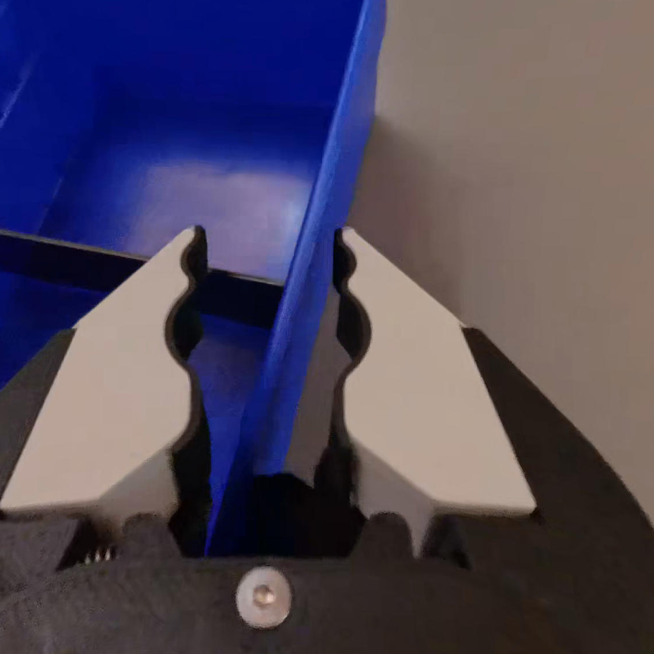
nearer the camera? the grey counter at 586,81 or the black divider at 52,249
black divider
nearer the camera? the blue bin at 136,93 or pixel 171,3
pixel 171,3
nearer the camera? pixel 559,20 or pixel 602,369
pixel 602,369
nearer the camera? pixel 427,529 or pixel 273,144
pixel 427,529
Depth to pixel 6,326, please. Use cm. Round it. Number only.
24
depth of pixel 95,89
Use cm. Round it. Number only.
26
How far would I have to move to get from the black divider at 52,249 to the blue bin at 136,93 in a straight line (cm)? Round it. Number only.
15
